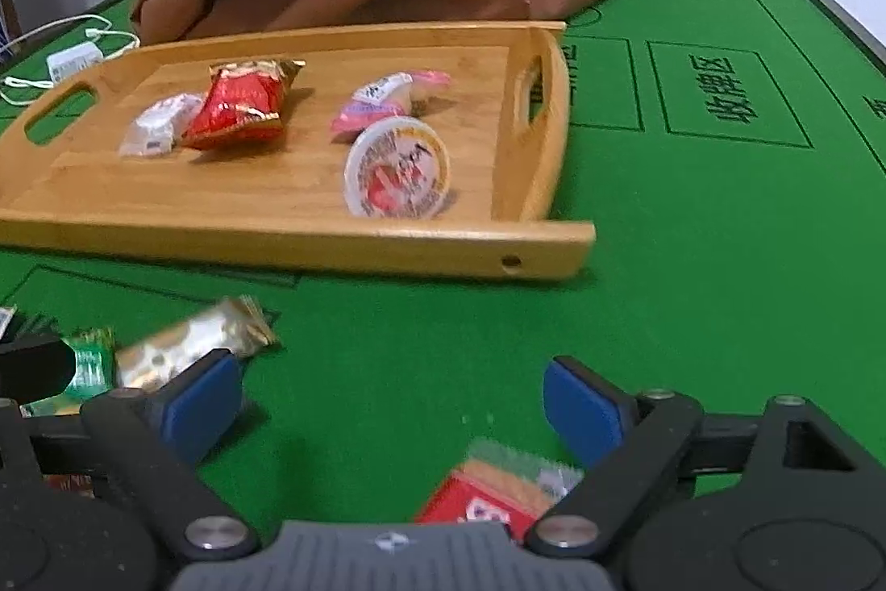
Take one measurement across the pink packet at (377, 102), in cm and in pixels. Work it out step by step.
Real span: about 7.4 cm
Endpoints: (332, 120), (449, 76)
Apparent span = sqrt((449 - 332)^2 + (120 - 76)^2) = 125 px
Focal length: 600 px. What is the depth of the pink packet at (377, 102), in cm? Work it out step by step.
Distance = focal length * real span / apparent span = 600 * 7.4 / 125 = 35.5 cm
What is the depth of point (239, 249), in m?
0.260
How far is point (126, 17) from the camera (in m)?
0.735
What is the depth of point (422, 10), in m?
0.442
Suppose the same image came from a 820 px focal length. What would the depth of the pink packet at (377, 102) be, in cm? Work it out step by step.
Distance = focal length * real span / apparent span = 820 * 7.4 / 125 = 48.5 cm
